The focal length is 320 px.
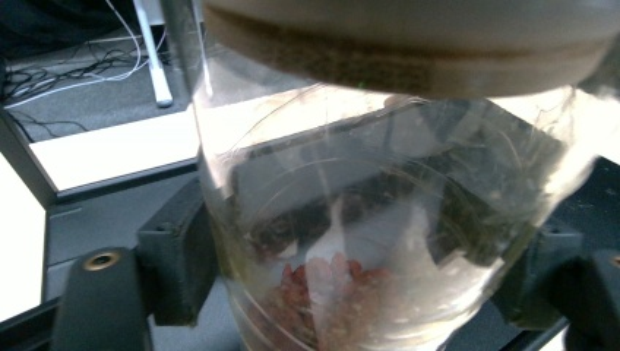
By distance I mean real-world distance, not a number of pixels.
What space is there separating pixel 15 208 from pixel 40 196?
38mm

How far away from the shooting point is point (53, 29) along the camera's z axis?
173.0cm

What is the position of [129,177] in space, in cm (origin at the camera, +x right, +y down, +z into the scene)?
(-12.4, 0.1, 21.7)

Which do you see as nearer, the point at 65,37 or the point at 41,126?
the point at 41,126

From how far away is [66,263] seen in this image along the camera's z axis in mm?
170

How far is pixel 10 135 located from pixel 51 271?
75 mm

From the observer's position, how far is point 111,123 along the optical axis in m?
1.436

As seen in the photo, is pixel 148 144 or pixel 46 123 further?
pixel 46 123

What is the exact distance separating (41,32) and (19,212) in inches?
83.94

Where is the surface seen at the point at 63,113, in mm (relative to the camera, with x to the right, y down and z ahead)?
(-1164, -294, 1484)

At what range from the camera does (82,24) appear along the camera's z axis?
1766 millimetres

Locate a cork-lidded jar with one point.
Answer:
(380,220)

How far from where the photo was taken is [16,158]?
0.174 metres

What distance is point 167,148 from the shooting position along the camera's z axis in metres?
0.267

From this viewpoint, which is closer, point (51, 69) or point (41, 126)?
point (41, 126)

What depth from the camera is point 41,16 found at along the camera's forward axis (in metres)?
1.674

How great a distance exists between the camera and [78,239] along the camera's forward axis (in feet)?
0.598
